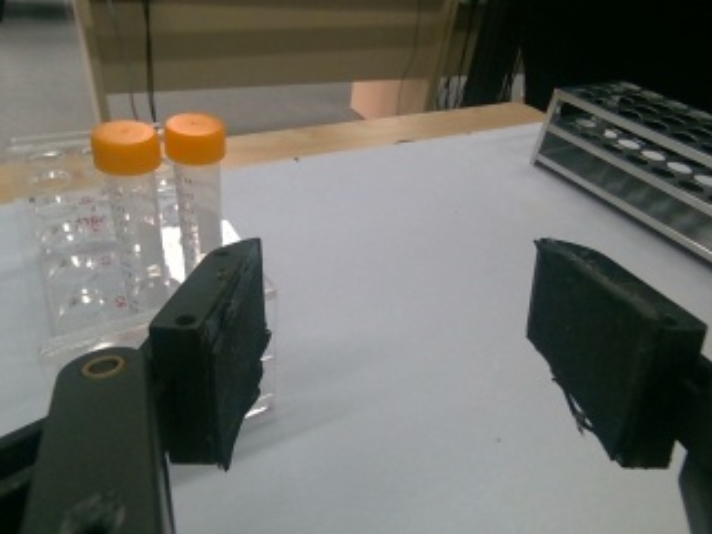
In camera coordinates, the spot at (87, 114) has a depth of 198.2 centimeters.
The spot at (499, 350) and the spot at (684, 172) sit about 24.1 centimeters from each other.
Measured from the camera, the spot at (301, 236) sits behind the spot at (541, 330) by 23.1 centimeters.
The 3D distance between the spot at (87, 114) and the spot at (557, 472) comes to 225.9 centimeters.
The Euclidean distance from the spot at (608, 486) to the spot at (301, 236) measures 22.2 centimeters.
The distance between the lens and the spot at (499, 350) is 27.0 centimeters.
